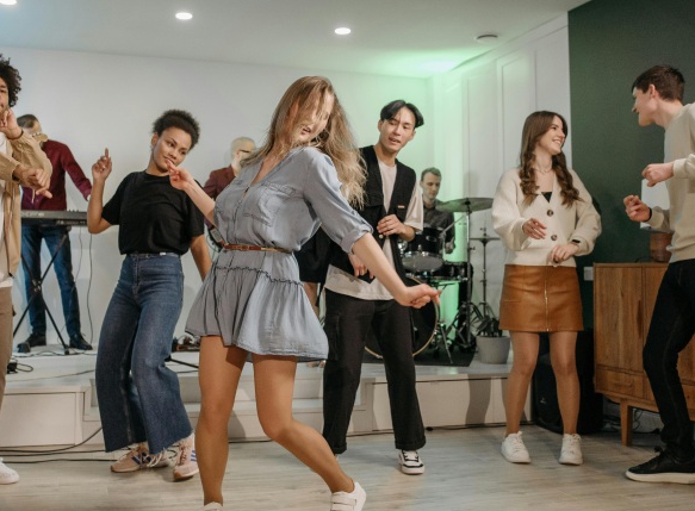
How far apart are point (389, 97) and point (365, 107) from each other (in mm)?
267

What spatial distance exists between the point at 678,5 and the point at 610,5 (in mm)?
633

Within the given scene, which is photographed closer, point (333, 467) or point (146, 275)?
point (333, 467)

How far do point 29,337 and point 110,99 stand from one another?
7.09 feet

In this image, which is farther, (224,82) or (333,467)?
(224,82)

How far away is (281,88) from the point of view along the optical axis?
289 inches

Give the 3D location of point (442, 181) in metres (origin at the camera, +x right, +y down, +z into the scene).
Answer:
(0.90, -0.70, 7.60)

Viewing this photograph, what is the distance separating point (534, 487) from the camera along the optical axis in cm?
317

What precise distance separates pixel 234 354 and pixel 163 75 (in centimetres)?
524

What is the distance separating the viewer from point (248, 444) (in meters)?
3.94

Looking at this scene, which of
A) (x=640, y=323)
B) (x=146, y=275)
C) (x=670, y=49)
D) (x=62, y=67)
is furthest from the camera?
(x=62, y=67)

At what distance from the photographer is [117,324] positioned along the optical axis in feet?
10.4

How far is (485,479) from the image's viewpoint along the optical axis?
130 inches

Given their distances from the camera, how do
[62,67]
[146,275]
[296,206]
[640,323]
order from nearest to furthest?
[296,206] < [146,275] < [640,323] < [62,67]

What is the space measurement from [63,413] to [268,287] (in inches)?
79.4

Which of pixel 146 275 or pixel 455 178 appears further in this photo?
pixel 455 178

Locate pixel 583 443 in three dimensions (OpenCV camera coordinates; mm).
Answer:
(1205, 963, 4102)

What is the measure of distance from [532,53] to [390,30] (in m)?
1.09

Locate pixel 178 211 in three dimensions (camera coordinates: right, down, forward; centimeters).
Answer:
(-69, -18, 326)

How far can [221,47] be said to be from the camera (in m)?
6.67

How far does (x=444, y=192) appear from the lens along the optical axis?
7.54 metres

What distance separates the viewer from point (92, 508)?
2.79 m

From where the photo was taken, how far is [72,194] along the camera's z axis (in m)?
6.75
